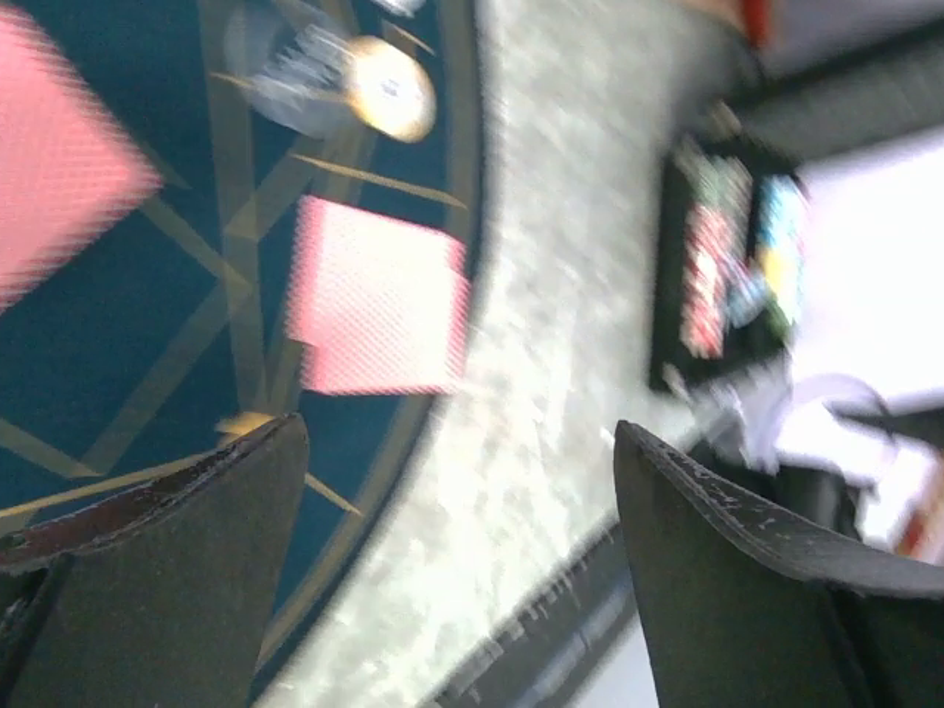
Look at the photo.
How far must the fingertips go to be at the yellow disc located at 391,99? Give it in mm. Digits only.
207

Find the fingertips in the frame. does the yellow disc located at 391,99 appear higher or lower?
higher

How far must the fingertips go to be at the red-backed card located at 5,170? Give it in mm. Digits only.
164

